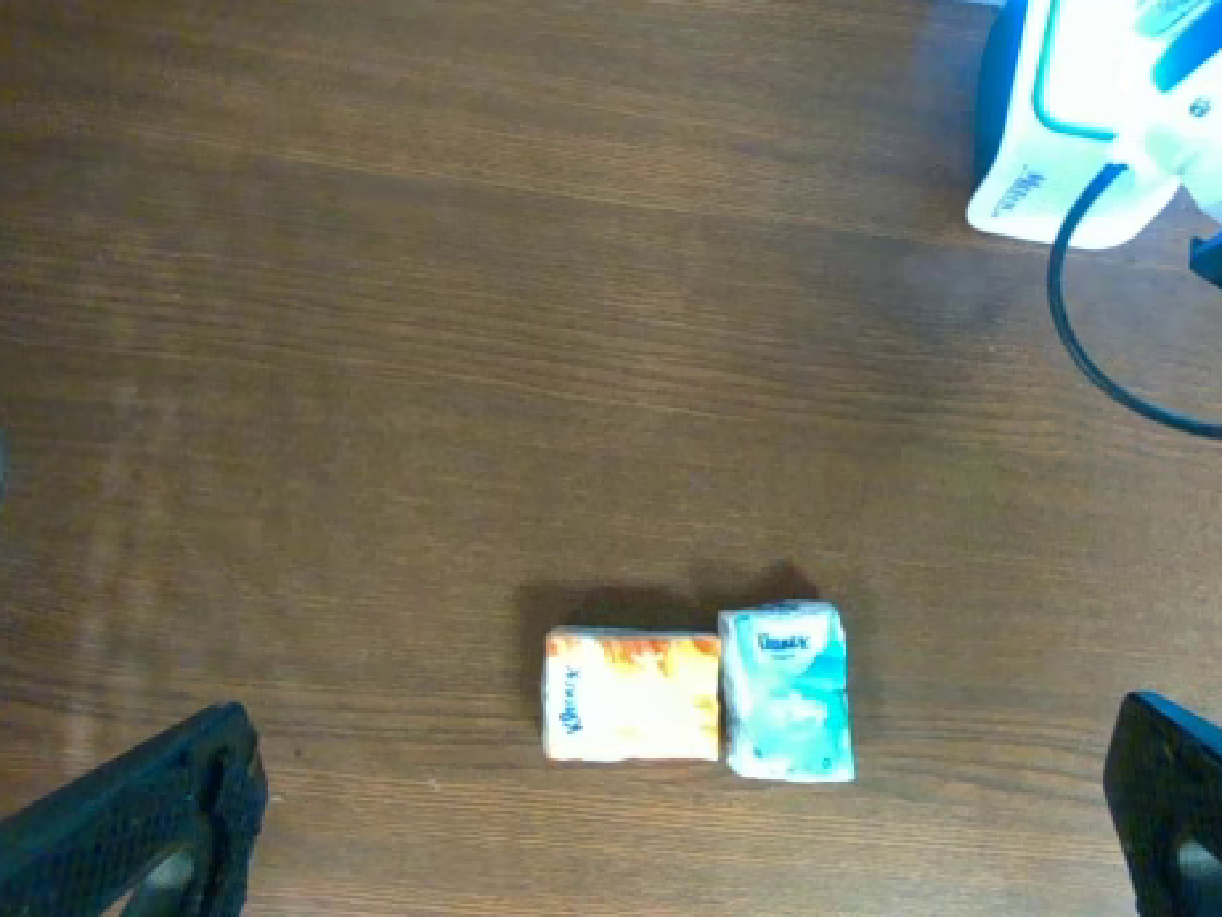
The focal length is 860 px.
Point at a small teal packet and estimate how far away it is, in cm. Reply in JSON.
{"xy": [785, 642], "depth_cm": 37.0}
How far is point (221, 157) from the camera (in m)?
0.424
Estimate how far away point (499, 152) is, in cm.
43.8
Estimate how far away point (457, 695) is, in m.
0.383
